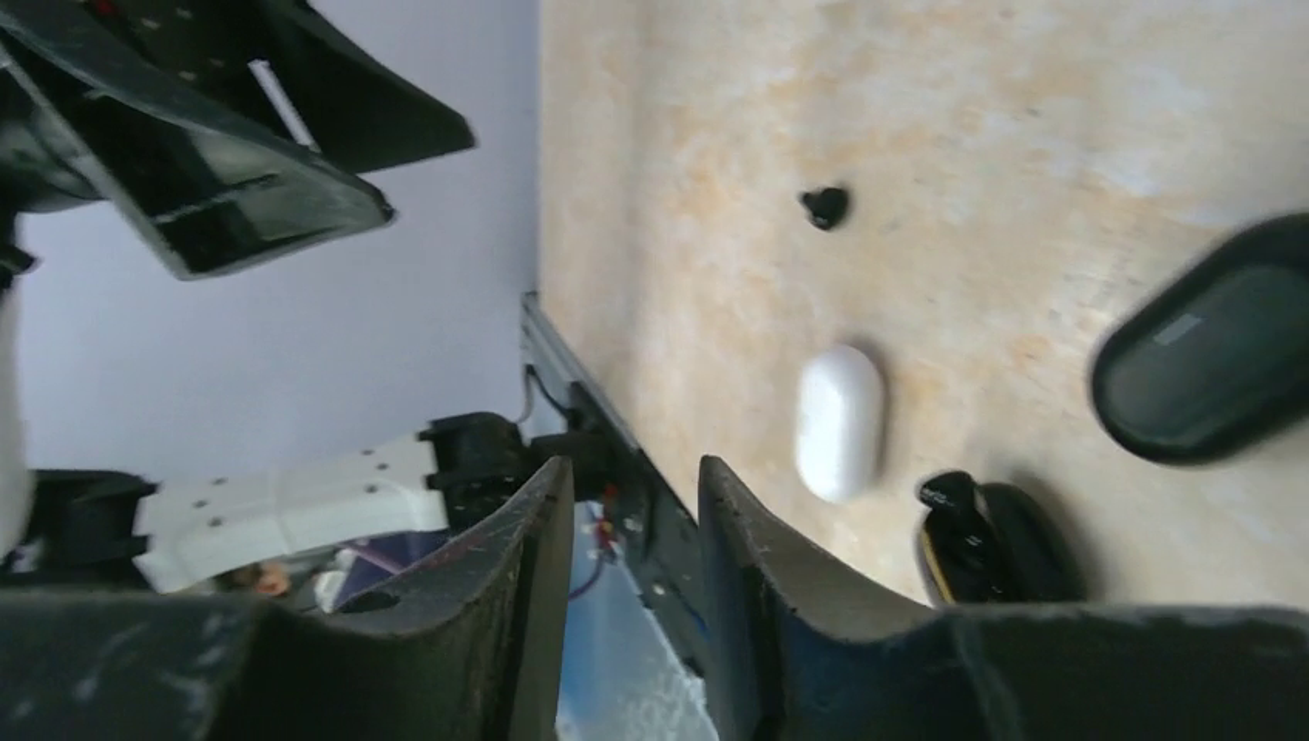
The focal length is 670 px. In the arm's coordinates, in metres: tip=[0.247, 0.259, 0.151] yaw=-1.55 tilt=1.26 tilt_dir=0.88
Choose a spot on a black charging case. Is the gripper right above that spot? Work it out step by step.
Black charging case: pixel (1201, 363)
Spot straight below the gripper: (1052, 410)
Offset right in the image ≈ 0.050 m
Offset up in the image ≈ 0.025 m
Image right, in the arm's axes = (cos(yaw), sin(yaw)) = (cos(-1.55), sin(-1.55)) = (0.021, -1.000)
Image up, in the arm's axes = (-sin(yaw), cos(yaw)) = (1.000, 0.021)
Move = offset right * image right + offset up * image up = 0.050 * (0.021, -1.000) + 0.025 * (1.000, 0.021) = (0.026, -0.049) m
Target = tip + move = (0.247, 0.259) + (0.026, -0.049) = (0.273, 0.210) m
Distance to move = sqrt(0.026^2 + (-0.049)^2) = 0.055 m
Lined up (within 0.02 m)? 0.055 >= 0.02, so no
